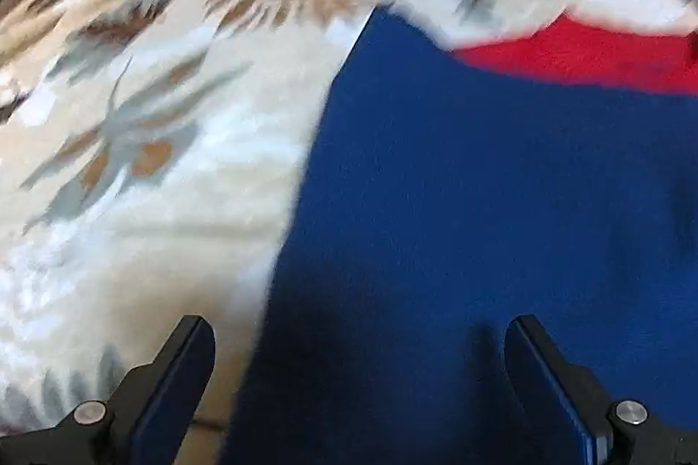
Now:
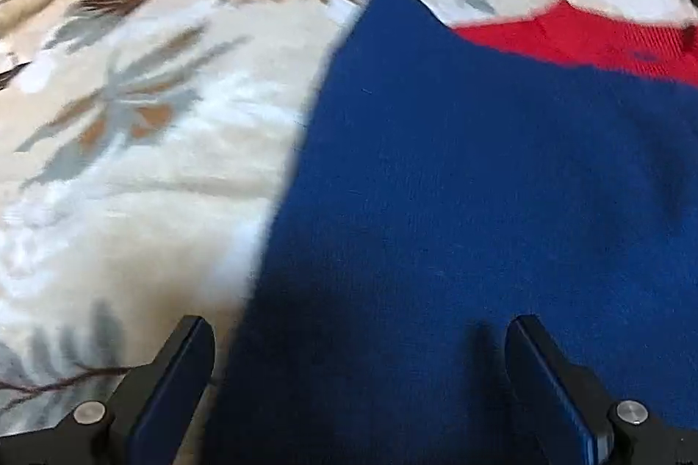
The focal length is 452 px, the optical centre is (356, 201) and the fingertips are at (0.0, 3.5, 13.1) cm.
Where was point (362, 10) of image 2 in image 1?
[360, 36]
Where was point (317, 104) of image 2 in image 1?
[319, 136]
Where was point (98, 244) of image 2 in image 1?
[103, 290]
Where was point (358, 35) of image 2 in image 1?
[359, 61]
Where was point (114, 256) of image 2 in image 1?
[119, 302]
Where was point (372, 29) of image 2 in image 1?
[373, 54]
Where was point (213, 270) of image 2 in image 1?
[219, 316]
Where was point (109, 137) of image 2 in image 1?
[111, 176]
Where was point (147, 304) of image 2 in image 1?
[154, 351]
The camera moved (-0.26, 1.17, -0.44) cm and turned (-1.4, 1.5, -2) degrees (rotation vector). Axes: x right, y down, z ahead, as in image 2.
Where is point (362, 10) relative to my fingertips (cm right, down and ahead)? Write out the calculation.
In image 1: (360, 36)
Lens distortion: too large to triangulate
Estimated depth ≈ 22.0 cm
Right of the camera ≈ 0.3 cm
Down from the camera ≈ -9.9 cm
Offset = (right, down, depth) − fingertips = (0.3, -9.9, 22.0) − (0.0, 3.5, 13.1) = (0.3, -13.4, 8.9) cm
Would the fingertips close on that exact spot? no
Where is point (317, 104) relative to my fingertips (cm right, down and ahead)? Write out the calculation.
In image 1: (319, 136)
Lens distortion: too large to triangulate
Estimated depth ≈ 18.4 cm
Right of the camera = (x − centre x) × depth ÷ focal length = (317 − 356) × 18.4 ÷ 452 = -1.6 cm
Down from the camera = (y − centre y) × depth ÷ focal length = (104 − 201) × 18.4 ÷ 452 = -3.9 cm
Offset = (right, down, depth) − fingertips = (-1.6, -3.9, 18.4) − (0.0, 3.5, 13.1) = (-1.6, -7.4, 5.3) cm
Would the fingertips close on that exact spot? no
